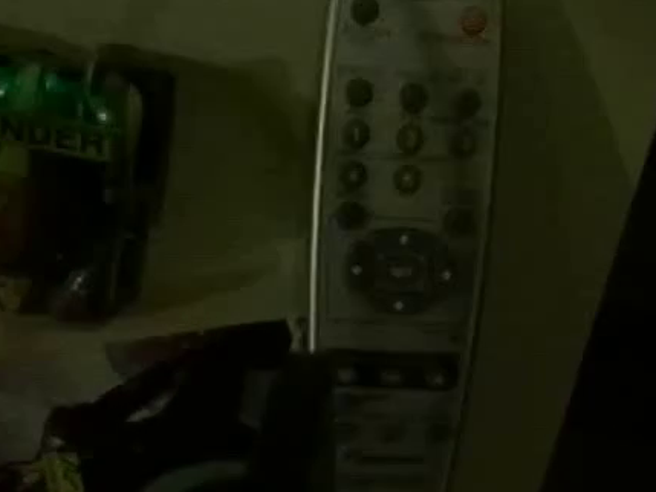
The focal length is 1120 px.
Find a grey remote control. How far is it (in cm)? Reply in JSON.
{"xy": [405, 148], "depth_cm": 28.9}
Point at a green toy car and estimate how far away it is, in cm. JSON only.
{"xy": [38, 130], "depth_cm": 26.4}
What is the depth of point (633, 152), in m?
0.328
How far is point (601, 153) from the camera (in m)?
0.326
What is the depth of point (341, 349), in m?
0.301
